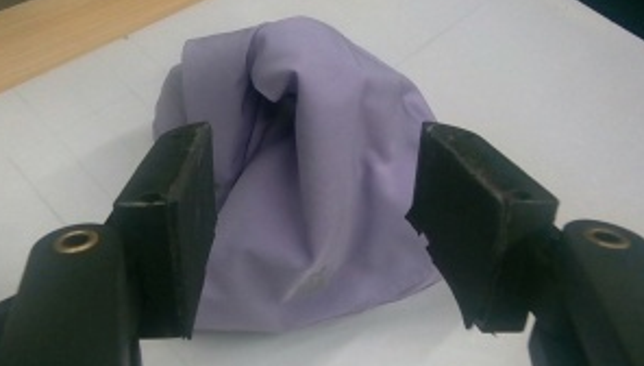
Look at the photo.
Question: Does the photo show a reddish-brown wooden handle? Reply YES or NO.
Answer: NO

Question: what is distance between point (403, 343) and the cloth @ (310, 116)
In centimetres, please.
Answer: Somewhere around 15.3 cm.

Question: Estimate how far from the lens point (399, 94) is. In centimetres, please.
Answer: Its depth is about 21.3 cm.

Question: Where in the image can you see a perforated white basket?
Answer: I can't see the perforated white basket here.

